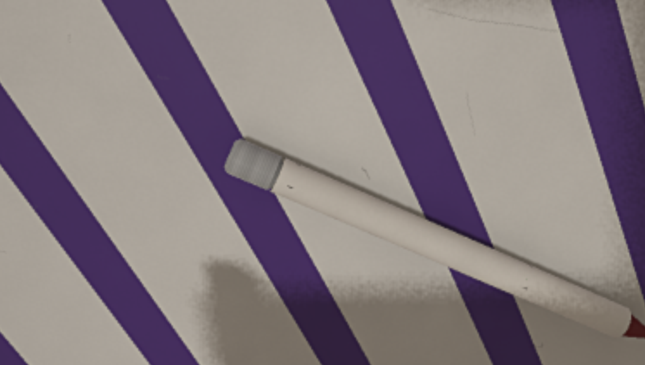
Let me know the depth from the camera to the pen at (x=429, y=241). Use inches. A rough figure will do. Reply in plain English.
It's 6 inches away.
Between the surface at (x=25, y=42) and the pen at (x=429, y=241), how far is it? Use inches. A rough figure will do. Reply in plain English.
About 4 inches, straight-line.
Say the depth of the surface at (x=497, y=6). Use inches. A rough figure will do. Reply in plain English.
6 inches or so.
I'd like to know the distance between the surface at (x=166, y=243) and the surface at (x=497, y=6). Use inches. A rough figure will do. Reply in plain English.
4 inches
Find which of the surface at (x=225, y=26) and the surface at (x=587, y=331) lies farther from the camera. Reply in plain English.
The surface at (x=587, y=331) is the more distant one.
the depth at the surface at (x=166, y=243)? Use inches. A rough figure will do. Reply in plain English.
7 inches.
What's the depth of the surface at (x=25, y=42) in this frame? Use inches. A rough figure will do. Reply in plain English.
Around 6 inches.
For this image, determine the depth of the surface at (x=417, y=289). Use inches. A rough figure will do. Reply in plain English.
7 inches.
